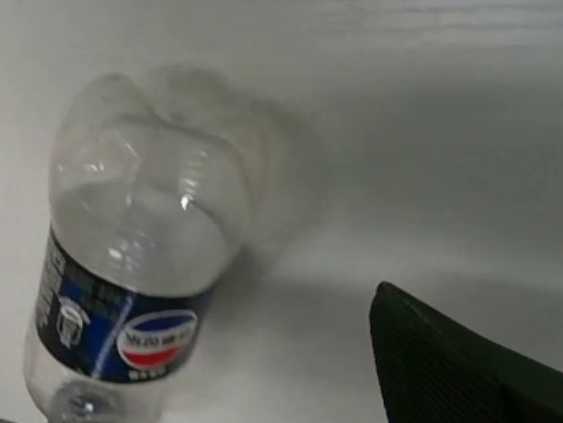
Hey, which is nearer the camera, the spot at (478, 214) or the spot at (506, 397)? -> The spot at (506, 397)
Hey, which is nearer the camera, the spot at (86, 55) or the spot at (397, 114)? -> The spot at (397, 114)
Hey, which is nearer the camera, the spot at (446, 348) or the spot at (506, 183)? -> The spot at (446, 348)
